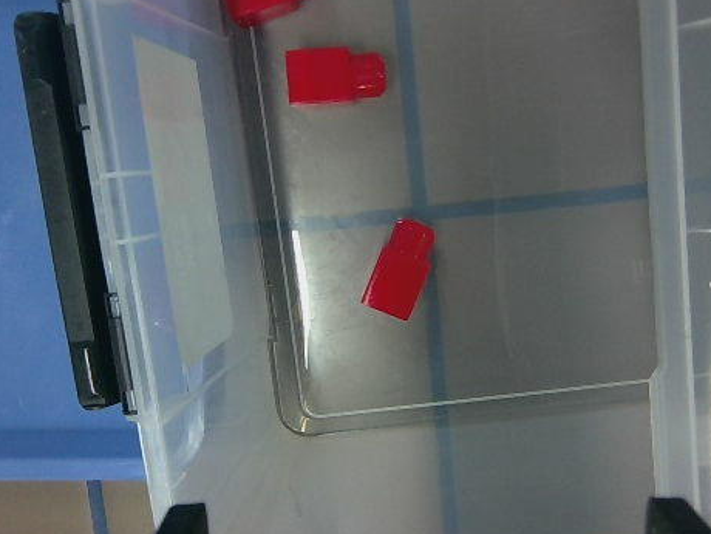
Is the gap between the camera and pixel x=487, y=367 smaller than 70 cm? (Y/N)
Y

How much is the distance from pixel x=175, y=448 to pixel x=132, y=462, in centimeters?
16.6

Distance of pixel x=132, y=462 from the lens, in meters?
0.464

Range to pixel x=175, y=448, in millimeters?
318

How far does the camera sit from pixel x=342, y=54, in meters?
0.411

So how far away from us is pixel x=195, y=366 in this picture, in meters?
0.345

